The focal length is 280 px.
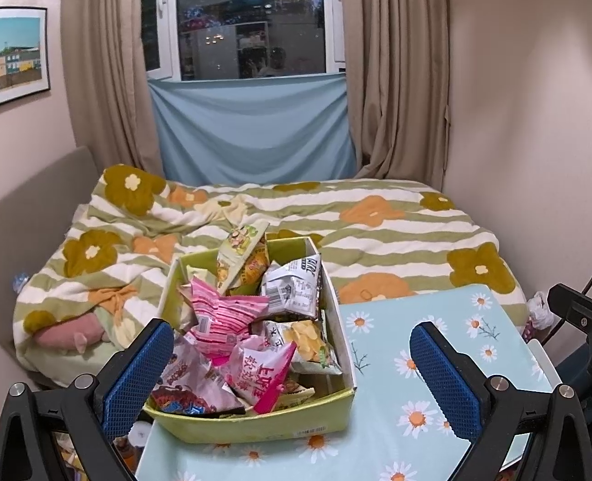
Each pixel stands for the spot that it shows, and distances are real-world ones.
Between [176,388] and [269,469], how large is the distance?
18.0 cm

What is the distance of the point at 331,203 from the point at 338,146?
59.4 cm

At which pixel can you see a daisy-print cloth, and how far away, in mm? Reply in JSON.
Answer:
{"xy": [408, 442], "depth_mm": 300}

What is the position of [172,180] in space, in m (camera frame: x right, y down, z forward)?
(-0.789, -0.385, 1.648)

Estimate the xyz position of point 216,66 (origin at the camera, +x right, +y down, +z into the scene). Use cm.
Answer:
(-45.4, -100.3, 134.9)

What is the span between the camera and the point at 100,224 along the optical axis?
1.040 metres

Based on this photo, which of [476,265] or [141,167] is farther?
[141,167]

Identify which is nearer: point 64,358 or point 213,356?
point 213,356

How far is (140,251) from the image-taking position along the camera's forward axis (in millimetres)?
1018

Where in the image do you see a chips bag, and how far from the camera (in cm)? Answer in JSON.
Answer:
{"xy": [307, 341], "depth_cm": 33.8}

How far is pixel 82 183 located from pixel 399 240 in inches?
62.68

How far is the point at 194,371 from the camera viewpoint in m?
0.267

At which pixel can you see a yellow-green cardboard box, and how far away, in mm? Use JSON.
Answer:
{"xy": [257, 424], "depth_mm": 253}

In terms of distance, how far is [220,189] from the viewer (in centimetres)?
146.9

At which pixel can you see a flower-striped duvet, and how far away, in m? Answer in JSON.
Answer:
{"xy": [386, 235], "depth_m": 1.056}

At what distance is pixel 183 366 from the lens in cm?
25.3

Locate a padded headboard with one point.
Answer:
[12, 245]

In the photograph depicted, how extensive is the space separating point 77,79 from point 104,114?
30.6cm

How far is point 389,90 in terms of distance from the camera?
1262 mm

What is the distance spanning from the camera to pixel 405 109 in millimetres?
1349

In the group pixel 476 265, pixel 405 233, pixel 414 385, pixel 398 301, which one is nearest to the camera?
pixel 414 385

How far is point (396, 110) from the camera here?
4.322 feet
